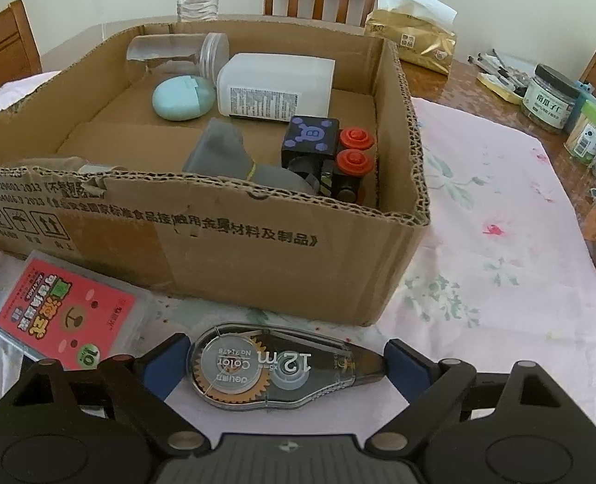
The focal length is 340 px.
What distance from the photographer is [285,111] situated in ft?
0.781

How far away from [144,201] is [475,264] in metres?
0.192

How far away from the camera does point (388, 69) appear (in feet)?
0.778

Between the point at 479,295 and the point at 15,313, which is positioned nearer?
the point at 15,313

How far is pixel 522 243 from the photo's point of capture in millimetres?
217

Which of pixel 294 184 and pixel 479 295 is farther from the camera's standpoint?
pixel 479 295

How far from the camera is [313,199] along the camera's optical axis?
0.351 ft

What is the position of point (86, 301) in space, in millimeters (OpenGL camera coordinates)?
(-100, -27, -139)

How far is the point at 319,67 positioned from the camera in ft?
0.778

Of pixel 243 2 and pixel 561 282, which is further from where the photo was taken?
pixel 243 2

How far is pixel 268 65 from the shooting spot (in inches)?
9.36

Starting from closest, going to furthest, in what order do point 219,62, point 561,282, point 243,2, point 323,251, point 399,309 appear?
1. point 323,251
2. point 399,309
3. point 561,282
4. point 219,62
5. point 243,2

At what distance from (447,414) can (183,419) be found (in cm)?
5.6

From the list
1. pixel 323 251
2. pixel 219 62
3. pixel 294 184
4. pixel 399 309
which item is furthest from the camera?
pixel 219 62

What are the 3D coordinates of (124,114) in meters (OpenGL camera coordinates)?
(-0.149, 0.113, -0.257)

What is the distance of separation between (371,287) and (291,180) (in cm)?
5.5

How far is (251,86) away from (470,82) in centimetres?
37.1

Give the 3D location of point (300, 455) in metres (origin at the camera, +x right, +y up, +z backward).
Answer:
(0.001, -0.037, -0.051)

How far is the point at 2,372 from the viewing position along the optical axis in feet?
0.410

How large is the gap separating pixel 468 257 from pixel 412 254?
0.357 ft

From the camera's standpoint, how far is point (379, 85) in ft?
0.904

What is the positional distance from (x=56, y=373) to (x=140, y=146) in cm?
18.7

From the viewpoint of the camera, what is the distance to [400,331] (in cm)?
16.7
